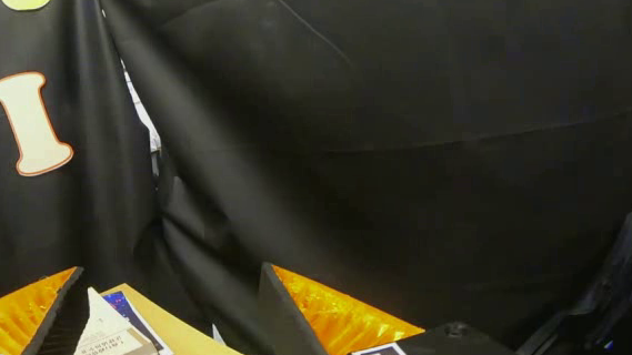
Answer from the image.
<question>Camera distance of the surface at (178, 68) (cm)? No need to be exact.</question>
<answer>approximately 77 centimetres</answer>
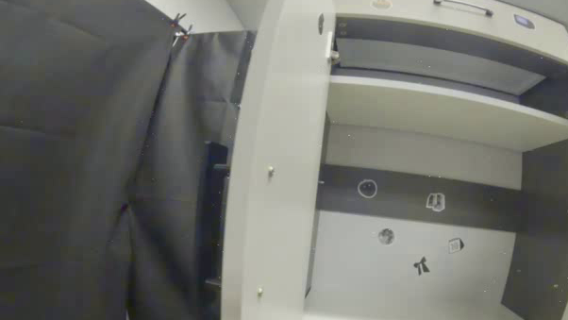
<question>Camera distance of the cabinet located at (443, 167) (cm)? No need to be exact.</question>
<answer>approximately 69 centimetres</answer>
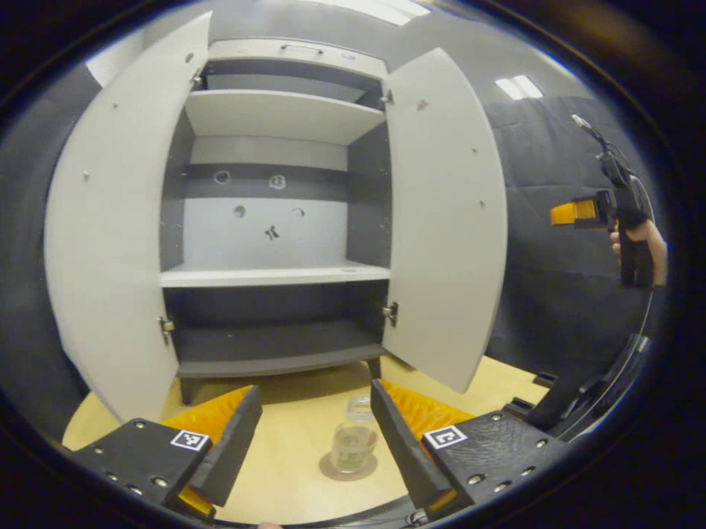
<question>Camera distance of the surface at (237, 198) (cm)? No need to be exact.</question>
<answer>approximately 63 centimetres</answer>
